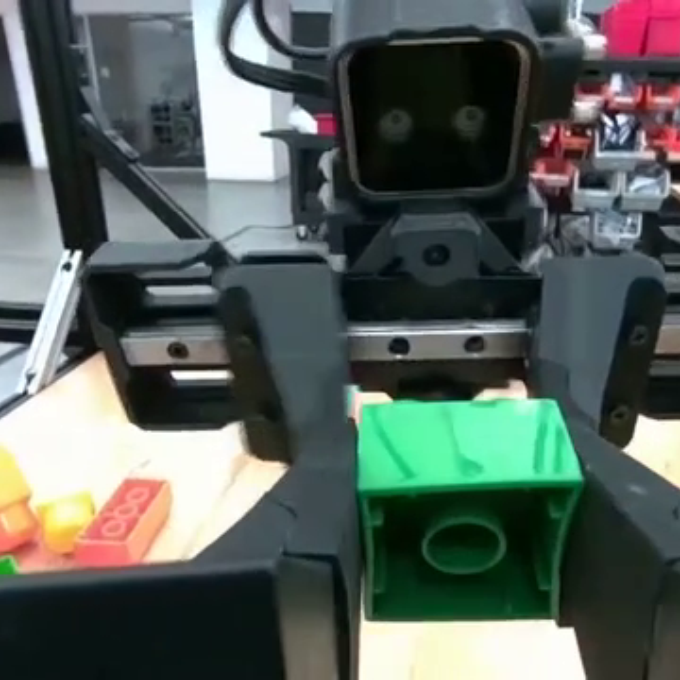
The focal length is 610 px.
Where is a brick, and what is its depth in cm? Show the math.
Location: (369, 548)
Edge pixels: (471, 403), (471, 620)
Size in pixels = 620 - 403 = 217 px
Real size ≈ 3.4 cm
Distance = focal length * real size / size in pixels = 610 * 3.4 / 217 = 9.6 cm
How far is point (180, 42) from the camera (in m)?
4.62
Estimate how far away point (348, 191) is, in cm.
17.4
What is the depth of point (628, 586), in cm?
7.2
